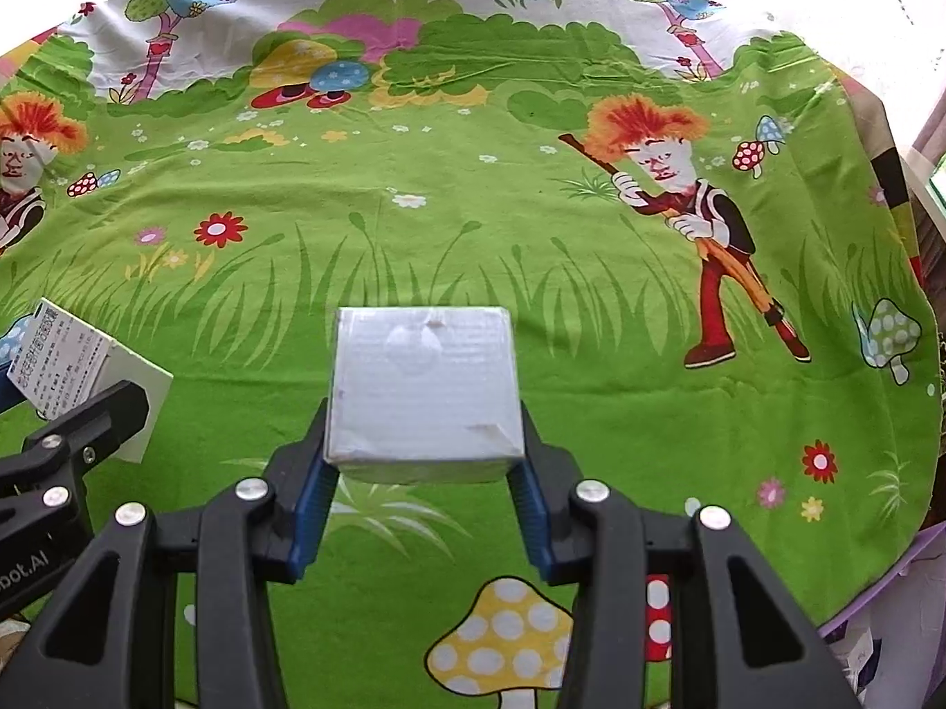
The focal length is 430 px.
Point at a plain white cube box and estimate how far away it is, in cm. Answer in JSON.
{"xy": [423, 396], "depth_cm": 9.5}
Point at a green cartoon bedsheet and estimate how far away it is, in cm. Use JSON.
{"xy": [223, 155], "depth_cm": 31.0}
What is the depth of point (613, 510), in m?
0.07
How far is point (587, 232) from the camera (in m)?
0.25
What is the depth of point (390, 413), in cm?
9.2
